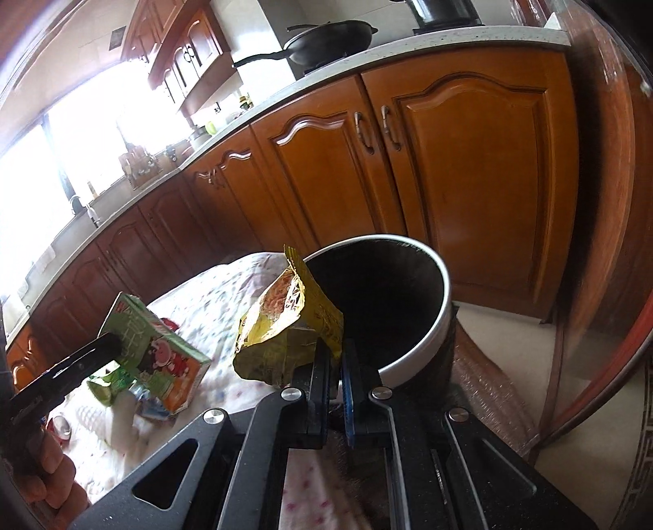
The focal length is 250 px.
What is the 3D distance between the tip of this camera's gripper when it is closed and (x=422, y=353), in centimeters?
7.4

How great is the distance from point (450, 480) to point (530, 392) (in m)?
0.659

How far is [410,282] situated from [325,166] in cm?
50.3

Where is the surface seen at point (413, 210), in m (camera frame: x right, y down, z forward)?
(0.205, -0.176, 0.596)

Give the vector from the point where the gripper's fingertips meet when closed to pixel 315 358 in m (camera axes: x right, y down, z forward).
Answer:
(-0.008, -0.003, -0.027)

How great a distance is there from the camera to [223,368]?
239 millimetres

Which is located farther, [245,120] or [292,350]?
[245,120]

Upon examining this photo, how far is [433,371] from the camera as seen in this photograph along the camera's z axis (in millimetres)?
191

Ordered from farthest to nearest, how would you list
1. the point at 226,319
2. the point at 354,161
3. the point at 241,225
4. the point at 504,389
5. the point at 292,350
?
the point at 241,225
the point at 354,161
the point at 504,389
the point at 226,319
the point at 292,350

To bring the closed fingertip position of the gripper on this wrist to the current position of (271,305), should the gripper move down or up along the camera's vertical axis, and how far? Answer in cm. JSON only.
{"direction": "up", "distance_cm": 2.4}

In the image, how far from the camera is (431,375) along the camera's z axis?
19.2 centimetres

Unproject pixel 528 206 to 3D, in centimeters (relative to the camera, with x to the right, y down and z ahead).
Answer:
(41.0, -15.5, 39.0)

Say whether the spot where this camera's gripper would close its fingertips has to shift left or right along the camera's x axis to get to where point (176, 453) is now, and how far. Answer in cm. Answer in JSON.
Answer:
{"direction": "left", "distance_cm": 4.5}

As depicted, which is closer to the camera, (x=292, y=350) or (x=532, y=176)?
(x=292, y=350)

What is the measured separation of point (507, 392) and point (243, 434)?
46.1 cm

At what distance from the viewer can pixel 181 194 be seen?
129.3 centimetres

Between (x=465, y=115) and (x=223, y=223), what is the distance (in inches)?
52.41

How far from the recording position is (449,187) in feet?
1.616

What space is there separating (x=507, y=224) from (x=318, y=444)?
58.2 centimetres

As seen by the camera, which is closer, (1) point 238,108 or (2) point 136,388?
(2) point 136,388

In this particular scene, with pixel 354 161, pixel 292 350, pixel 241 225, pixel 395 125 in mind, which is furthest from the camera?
pixel 241 225

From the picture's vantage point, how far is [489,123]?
13.22 inches

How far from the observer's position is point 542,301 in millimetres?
494

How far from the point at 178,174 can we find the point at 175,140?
1.863 ft

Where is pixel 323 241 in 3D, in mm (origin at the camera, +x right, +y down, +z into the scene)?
(-30, -140, 913)

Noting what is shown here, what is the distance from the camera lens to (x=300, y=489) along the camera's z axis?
140 millimetres

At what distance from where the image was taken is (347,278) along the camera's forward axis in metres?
0.326
